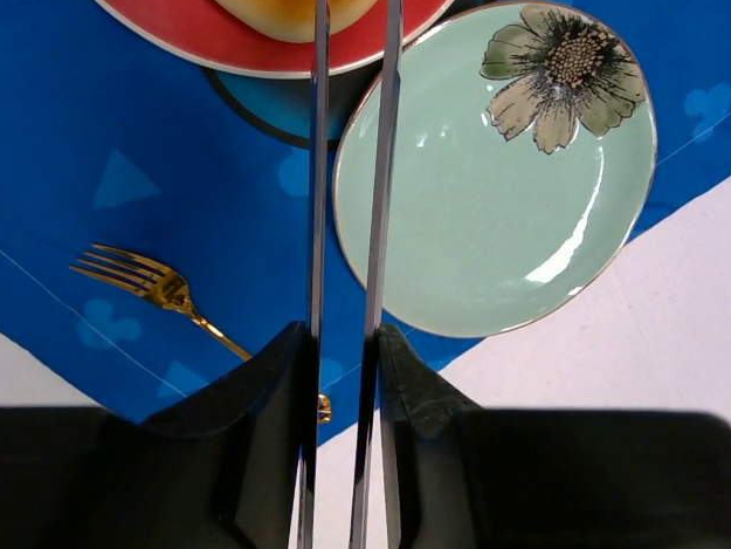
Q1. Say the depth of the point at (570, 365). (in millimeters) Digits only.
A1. 376

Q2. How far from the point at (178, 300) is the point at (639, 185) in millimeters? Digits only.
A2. 295

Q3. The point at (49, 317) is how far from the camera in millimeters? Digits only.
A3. 267

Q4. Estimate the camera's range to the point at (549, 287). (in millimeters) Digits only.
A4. 314

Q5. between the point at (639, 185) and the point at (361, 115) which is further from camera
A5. point at (639, 185)

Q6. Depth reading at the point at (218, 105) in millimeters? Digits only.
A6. 235

